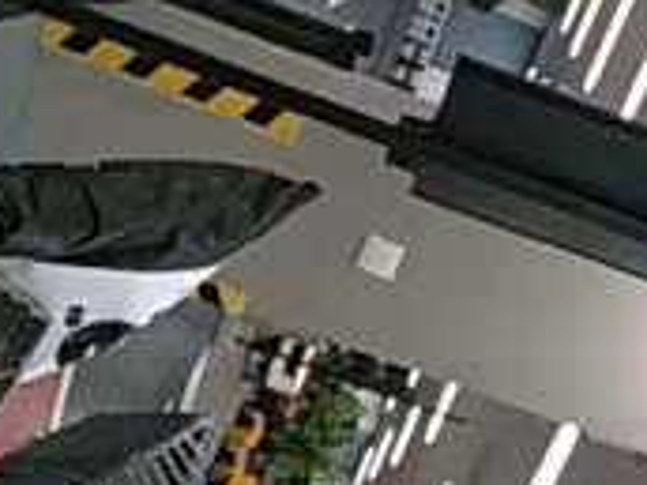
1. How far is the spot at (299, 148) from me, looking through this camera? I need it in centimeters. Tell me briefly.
Close to 243 centimeters.
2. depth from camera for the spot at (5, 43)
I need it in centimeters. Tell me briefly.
Depth: 232 centimeters.
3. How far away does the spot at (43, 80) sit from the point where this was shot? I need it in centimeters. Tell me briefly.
Its depth is about 250 centimeters.
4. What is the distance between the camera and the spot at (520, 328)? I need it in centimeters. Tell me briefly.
It's roughly 251 centimeters from the lens.
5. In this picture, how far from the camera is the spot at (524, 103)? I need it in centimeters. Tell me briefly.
The spot at (524, 103) sits about 166 centimeters away.
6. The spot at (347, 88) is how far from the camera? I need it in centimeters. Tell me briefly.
The camera is 250 centimeters from the spot at (347, 88).
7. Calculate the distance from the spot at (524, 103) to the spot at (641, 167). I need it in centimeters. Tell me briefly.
Around 29 centimeters.
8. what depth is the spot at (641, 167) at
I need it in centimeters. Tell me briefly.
164 centimeters.
